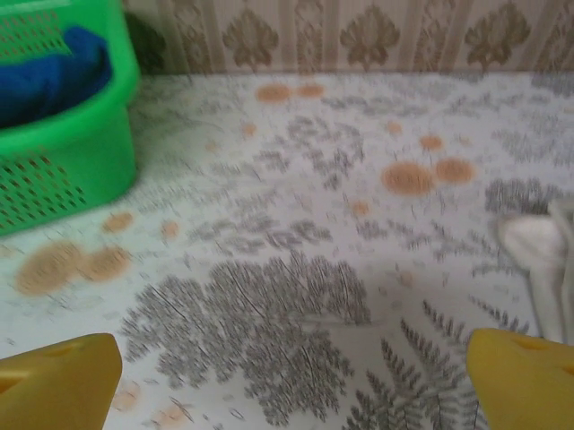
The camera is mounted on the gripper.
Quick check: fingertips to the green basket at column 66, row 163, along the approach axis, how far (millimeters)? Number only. 155
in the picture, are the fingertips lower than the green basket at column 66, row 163 Yes.
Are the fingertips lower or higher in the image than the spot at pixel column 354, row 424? Higher.
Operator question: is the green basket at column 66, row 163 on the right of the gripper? No.
